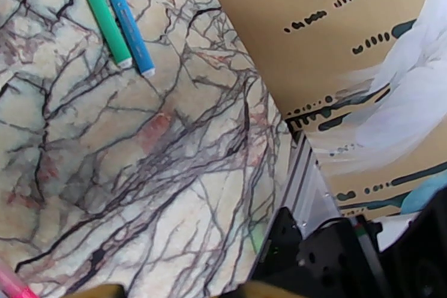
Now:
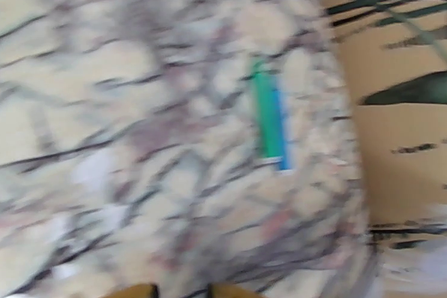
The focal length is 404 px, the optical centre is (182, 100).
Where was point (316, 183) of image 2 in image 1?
[196, 79]
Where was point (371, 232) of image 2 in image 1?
[292, 120]
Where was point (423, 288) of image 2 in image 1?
[369, 163]
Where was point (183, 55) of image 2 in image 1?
out of view
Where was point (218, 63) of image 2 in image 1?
out of view
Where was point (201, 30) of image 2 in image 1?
out of view
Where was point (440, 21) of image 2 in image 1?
out of view
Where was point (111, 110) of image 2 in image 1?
out of view
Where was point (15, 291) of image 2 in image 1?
out of view
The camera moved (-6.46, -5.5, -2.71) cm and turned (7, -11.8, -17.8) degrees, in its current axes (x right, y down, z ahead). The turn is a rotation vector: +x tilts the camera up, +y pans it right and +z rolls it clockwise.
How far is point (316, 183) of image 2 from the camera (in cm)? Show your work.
Match in image 1: (196, 79)
Lens distortion: too large to triangulate
Estimated depth: about 51.4 cm
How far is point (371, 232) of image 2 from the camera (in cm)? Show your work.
Match in image 1: (292, 120)
Lens distortion: too large to triangulate
Estimated depth: about 70.1 cm
